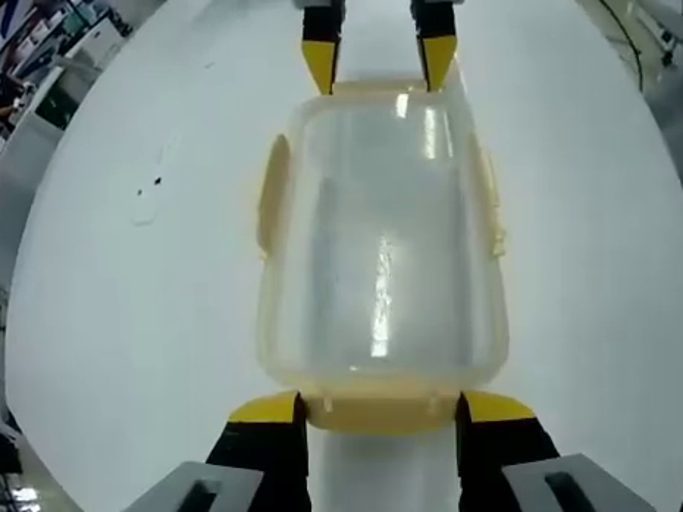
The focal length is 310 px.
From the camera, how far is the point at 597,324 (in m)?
0.167

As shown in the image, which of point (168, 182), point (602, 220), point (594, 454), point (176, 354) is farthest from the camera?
point (168, 182)

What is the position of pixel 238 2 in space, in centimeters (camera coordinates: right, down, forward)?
(-23.8, -52.7, 46.8)

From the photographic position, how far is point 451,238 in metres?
0.185

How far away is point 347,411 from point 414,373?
0.078m

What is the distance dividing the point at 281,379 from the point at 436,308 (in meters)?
0.112

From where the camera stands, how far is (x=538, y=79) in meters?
0.241

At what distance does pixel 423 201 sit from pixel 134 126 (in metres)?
0.465

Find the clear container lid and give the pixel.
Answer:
[384, 248]

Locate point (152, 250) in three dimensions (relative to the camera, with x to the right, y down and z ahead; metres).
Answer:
(-0.201, -0.005, 0.285)

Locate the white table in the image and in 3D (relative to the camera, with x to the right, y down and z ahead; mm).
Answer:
(134, 278), at (-225, 25, 282)

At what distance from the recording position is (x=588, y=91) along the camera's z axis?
22.3 cm

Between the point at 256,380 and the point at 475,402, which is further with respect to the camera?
the point at 256,380

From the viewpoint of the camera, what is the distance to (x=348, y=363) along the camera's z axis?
0.598ft

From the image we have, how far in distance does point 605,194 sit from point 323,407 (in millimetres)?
268

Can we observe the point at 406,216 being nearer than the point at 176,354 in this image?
Yes

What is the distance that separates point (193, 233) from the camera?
10.84 inches

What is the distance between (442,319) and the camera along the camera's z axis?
17.9cm

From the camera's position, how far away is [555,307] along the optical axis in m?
0.180
